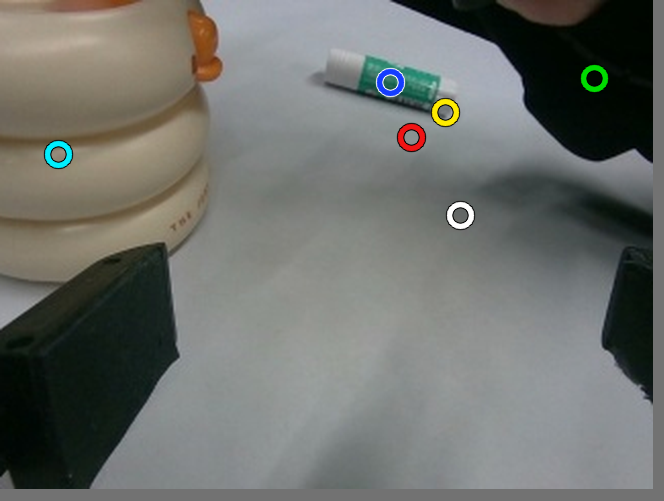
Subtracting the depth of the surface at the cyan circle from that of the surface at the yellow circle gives 7.7 inches.
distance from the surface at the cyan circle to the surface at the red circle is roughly 8.8 inches
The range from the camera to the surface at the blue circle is 12.4 inches.
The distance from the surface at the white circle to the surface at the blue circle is 4.8 inches.
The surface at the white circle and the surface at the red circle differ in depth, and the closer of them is the surface at the white circle.
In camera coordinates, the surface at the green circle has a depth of 7.6 inches.
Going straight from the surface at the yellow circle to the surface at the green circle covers 5.5 inches.
